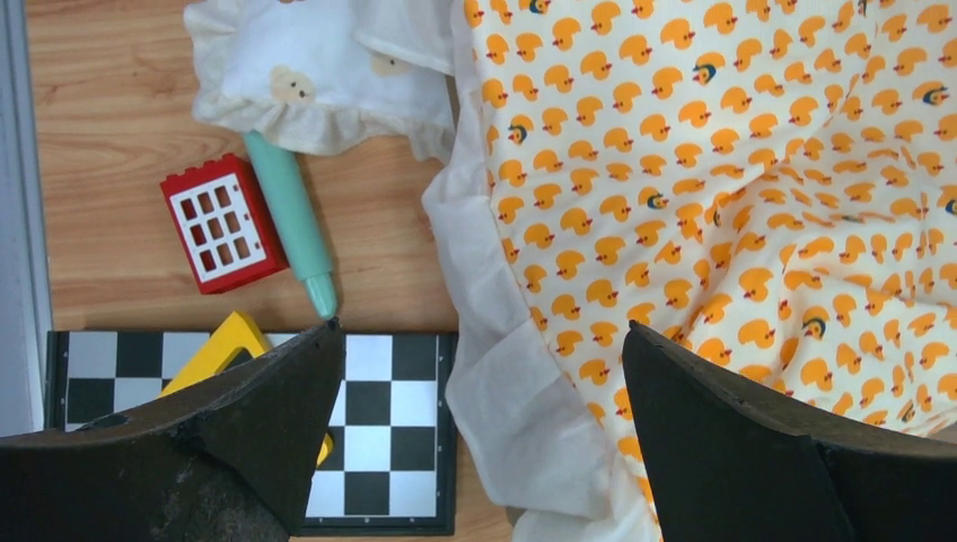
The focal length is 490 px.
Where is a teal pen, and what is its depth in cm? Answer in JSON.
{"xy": [273, 160], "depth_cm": 38.4}
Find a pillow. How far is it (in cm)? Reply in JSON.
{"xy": [297, 85], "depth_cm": 36.3}
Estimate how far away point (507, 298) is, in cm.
27.6
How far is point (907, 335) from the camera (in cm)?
25.2
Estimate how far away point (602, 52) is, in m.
0.27
